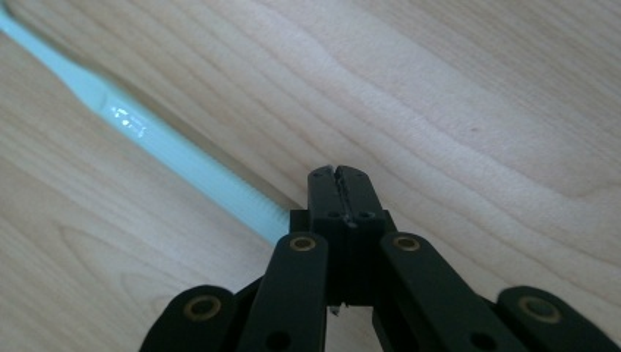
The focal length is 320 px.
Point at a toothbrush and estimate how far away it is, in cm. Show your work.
Pixel: (109, 101)
Endpoints: (129, 137), (149, 110)
Size in the image = √((149 - 129)² + (137 - 110)²) = 34 px
Physical size ≈ 1.2 cm
Depth = focal length · physical size / size in the image = 320 · 1.2 / 34 = 11.3 cm
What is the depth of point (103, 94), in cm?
11.4
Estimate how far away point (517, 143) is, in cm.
10.4
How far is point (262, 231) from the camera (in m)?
0.11
